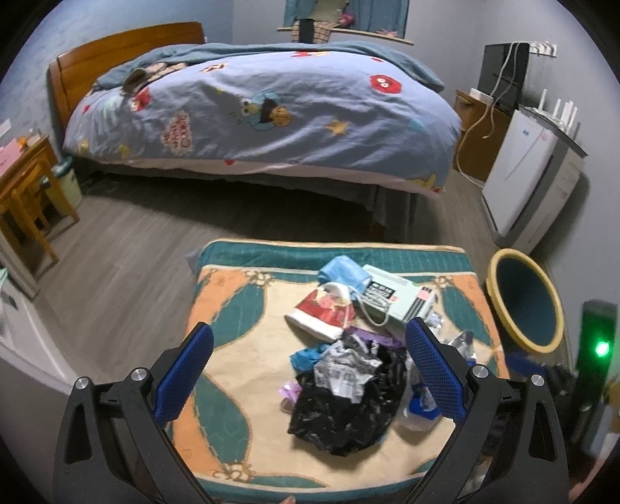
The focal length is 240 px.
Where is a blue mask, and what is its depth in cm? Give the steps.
Location: (343, 270)
Endpoints: (322, 267), (371, 278)
Size in the image = √((371 − 322)² + (278 − 267)²) = 50 px
True size ≈ 7.0 cm
Depth = focal length × true size ÷ size in the image = 240 × 7.0 ÷ 50 = 33.6 cm
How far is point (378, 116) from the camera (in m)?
0.435
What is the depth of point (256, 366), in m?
0.267
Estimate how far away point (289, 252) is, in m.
0.385
